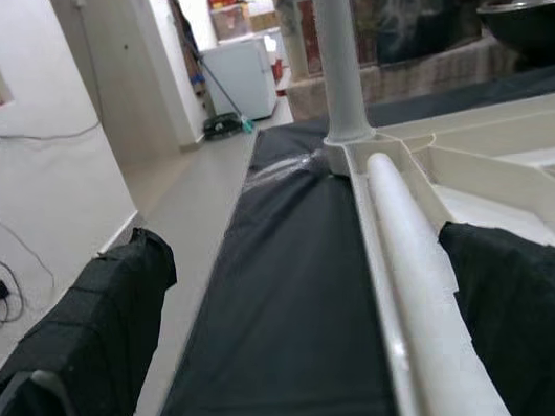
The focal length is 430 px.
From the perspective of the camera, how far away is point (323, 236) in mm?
317

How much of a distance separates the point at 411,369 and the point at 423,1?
964 millimetres

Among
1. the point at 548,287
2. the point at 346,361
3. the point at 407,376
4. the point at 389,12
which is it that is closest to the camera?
the point at 548,287

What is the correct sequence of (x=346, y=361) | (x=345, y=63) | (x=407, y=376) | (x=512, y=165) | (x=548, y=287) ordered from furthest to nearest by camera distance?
1. (x=345, y=63)
2. (x=512, y=165)
3. (x=346, y=361)
4. (x=407, y=376)
5. (x=548, y=287)

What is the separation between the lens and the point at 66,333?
6.5 cm

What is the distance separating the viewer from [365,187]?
0.345m

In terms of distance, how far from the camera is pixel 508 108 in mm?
400

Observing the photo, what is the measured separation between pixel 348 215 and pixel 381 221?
75mm

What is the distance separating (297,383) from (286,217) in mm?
177

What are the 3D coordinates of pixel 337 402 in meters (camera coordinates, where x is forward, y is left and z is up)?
(0.184, -0.026, -0.084)

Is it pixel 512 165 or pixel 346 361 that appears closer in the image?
pixel 346 361

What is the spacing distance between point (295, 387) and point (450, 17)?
985 millimetres

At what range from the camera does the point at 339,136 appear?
41.0 centimetres

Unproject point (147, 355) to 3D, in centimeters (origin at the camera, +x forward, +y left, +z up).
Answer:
(8.8, 2.7, -3.1)

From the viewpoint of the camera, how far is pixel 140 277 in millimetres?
87

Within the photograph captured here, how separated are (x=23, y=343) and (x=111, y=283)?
0.017m

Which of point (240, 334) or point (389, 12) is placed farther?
point (389, 12)

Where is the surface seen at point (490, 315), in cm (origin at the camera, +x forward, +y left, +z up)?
(8.3, -4.2, -2.1)

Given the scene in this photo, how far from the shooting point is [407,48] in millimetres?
937

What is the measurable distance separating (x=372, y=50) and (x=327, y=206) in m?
0.720

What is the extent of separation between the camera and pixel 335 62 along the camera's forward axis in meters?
0.383

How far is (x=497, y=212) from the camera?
294 mm

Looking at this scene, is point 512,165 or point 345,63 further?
point 345,63
